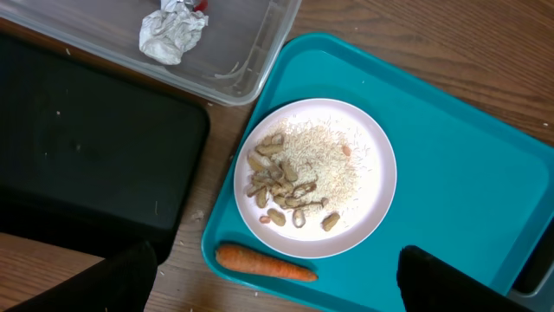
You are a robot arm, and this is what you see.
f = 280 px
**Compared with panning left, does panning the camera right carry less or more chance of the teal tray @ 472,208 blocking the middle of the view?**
more

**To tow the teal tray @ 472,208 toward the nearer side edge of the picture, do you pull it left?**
no

